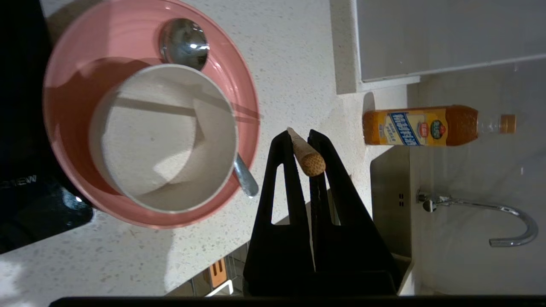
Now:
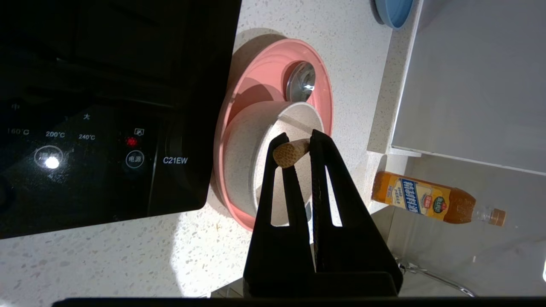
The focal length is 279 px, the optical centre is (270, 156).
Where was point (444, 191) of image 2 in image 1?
[439, 113]
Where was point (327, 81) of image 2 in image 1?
[221, 32]
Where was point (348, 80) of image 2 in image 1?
[274, 22]
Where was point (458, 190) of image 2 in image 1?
[455, 107]
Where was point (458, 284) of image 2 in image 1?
[497, 204]
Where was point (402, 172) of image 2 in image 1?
[402, 104]
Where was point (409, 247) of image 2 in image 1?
[437, 180]
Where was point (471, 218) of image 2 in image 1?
[477, 133]
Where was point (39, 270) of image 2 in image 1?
out of view
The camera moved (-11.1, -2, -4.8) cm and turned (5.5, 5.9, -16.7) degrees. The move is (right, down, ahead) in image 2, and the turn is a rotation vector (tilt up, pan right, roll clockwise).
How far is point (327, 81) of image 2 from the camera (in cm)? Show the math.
In image 1: (221, 32)
Lens distortion: small
Corrected for the turn = (221, 32) rotated by (-5.5, -5.9, 16.7) degrees = (227, 48)
Shift in x = 227 - 327 = -100 px
Pixels from centre = 227 - 270 = -43 px
Depth = (focal length * move right - pixels from centre * move ahead) / shift = (279 * (-11.1) - (-43) * (-4.8)) / (-100) = (-3096.9 - 206.4) / (-100) = -3303.3 / (-100) = 33.0 cm
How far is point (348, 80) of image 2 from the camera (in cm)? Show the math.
In image 1: (274, 22)
Lens distortion: small
Corrected for the turn = (274, 22) rotated by (-5.5, -5.9, 16.7) degrees = (279, 56)
Shift in x = 279 - 348 = -69 px
Pixels from centre = 279 - 270 = 9 px
Depth = (focal length * move right - pixels from centre * move ahead) / shift = (279 * (-11.1) - 9 * (-4.8)) / (-69) = (-3096.9 - (-43.2)) / (-69) = -3053.7 / (-69) = 44.3 cm
